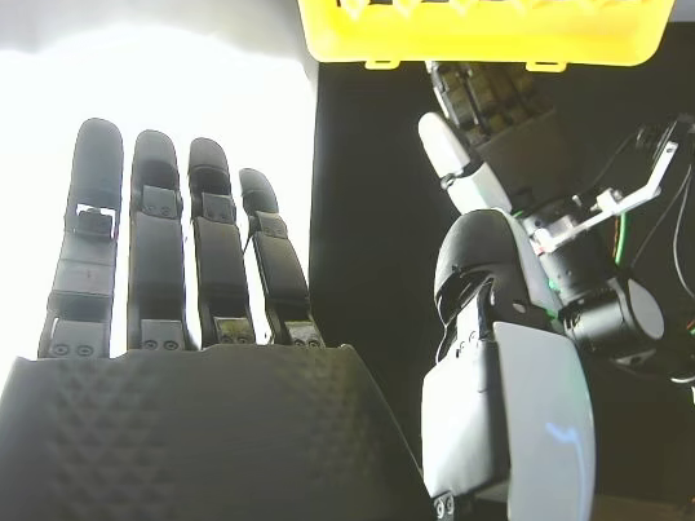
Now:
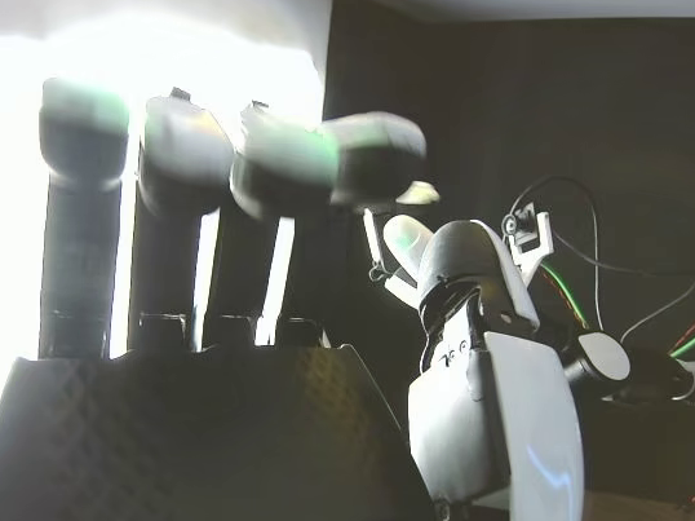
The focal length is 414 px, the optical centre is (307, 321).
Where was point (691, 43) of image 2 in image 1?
[681, 45]
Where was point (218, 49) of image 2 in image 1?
[211, 60]
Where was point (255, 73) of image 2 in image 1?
[247, 82]
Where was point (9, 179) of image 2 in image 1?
[4, 191]
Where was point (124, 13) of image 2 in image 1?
[117, 26]
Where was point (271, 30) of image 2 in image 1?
[263, 39]
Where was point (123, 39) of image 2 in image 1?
[116, 51]
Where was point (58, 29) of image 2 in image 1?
[51, 42]
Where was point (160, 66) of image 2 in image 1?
[153, 77]
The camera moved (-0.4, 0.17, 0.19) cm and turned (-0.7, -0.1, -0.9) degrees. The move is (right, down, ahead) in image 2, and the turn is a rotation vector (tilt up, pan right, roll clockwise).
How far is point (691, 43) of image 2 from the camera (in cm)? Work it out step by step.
Match in image 1: (681, 45)
Lens distortion: too large to triangulate
Estimated depth ≈ 59.7 cm
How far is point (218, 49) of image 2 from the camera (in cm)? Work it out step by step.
Match in image 1: (211, 60)
Lens distortion: too large to triangulate
Estimated depth ≈ 42.5 cm
